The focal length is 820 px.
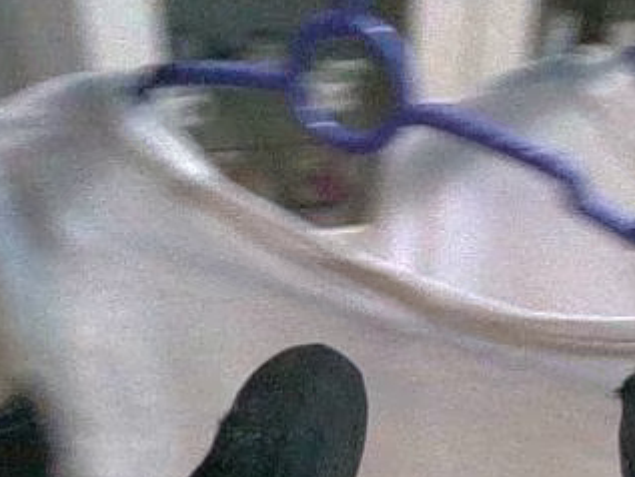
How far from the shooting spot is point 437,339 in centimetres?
27.5

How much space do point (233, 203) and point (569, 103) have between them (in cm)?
15.7

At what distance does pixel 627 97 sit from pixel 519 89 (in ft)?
0.154

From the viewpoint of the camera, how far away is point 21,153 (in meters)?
0.325

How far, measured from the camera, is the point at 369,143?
0.260 meters

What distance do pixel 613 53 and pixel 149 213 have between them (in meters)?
0.206

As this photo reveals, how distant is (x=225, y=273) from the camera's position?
308 millimetres

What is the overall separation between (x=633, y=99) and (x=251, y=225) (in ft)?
0.582

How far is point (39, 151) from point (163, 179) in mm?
52

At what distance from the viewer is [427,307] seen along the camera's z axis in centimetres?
27.2

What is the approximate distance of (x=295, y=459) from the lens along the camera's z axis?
73 mm

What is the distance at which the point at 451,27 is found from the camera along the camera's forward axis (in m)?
0.832

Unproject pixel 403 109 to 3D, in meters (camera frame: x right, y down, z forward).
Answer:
(0.026, -0.038, 0.248)

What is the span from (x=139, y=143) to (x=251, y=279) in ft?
0.204

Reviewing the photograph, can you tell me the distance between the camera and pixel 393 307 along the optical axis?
0.918ft

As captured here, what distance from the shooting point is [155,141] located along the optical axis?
0.988 ft

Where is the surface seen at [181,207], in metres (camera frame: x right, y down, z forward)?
(-0.049, -0.010, 0.307)

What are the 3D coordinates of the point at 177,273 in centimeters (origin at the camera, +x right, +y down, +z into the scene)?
(-5.3, 1.4, 31.7)
